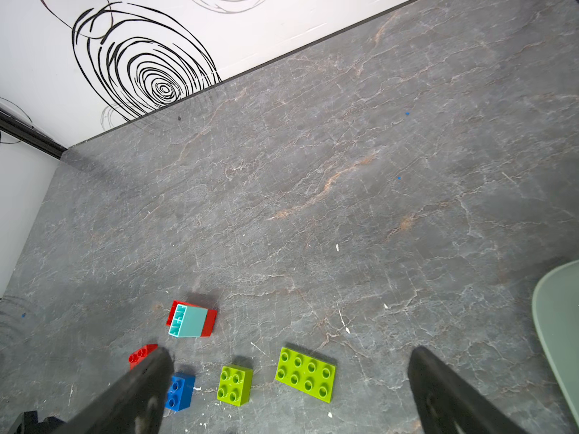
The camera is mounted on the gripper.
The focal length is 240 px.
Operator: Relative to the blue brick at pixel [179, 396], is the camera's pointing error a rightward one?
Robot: yes
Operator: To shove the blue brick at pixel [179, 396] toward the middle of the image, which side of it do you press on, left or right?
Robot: left
